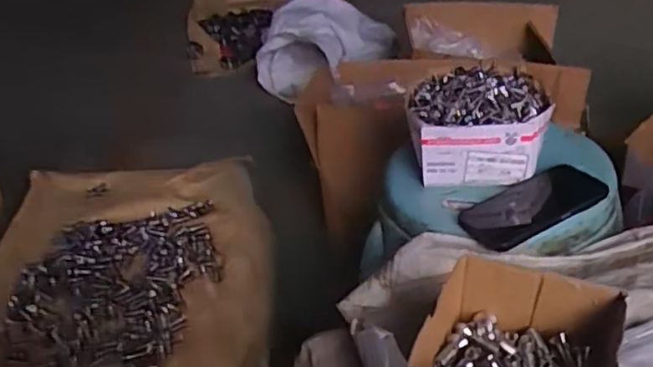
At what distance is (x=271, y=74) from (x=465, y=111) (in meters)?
1.209

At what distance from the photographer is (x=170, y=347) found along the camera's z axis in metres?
1.075

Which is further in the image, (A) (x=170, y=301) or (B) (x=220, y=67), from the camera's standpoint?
(B) (x=220, y=67)

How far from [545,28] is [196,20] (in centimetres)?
144.0

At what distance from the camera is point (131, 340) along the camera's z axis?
1.099 meters

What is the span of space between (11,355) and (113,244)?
0.305 meters

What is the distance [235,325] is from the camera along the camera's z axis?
1.081m

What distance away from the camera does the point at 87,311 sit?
117.4 centimetres

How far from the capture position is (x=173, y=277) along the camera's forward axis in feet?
4.072

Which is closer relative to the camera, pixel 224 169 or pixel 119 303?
pixel 119 303

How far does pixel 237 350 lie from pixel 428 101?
512 mm

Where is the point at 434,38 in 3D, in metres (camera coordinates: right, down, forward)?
(0.248, -0.325, 1.543)

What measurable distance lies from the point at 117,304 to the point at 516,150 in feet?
2.504

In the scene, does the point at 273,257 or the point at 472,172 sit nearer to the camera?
the point at 472,172

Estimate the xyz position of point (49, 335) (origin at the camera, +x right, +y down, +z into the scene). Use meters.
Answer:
(-0.455, 0.254, 1.123)

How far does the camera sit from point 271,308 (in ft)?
3.602

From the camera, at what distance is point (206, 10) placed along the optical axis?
2.635 metres

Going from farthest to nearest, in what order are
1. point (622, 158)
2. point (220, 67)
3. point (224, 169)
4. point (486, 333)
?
point (220, 67) → point (224, 169) → point (622, 158) → point (486, 333)

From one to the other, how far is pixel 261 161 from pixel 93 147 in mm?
564

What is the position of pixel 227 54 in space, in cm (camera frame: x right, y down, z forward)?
(-31.5, -40.8, 224.7)

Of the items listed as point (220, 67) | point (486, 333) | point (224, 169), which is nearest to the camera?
point (486, 333)

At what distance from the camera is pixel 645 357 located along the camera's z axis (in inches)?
20.05

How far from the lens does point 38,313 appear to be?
1.171 metres
